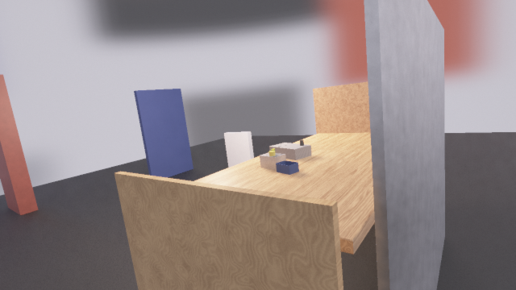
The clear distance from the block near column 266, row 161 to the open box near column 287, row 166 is 18 millimeters.
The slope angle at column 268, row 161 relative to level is 90°.
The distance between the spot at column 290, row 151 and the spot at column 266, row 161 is 158 millimeters.
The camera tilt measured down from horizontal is 9°.
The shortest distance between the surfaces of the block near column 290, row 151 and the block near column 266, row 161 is 96 millimeters.
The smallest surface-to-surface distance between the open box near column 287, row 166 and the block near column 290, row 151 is 138 millimeters.
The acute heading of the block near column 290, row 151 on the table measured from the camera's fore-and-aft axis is 35°.
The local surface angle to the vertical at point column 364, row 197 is 90°.
